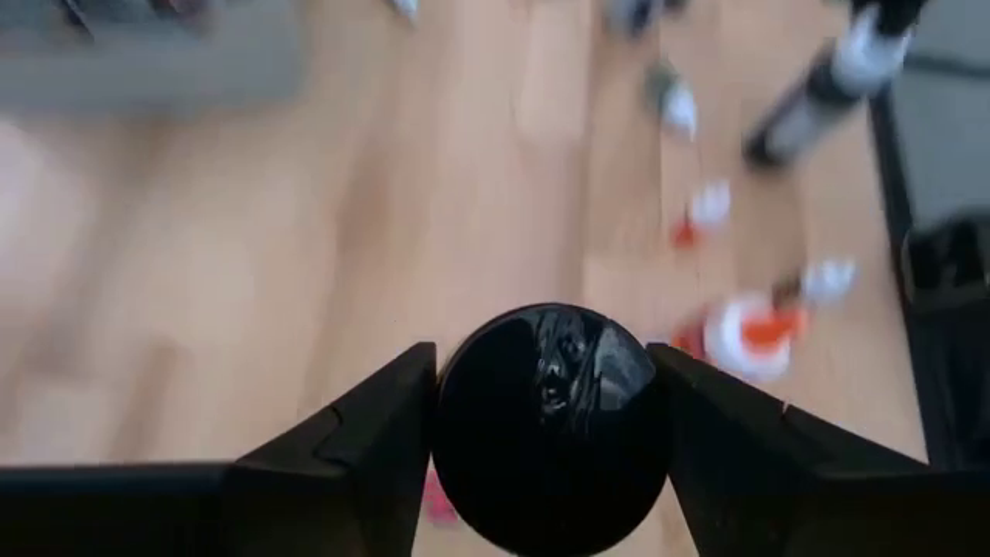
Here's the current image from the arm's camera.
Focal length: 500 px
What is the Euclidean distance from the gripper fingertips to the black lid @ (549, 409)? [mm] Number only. 21
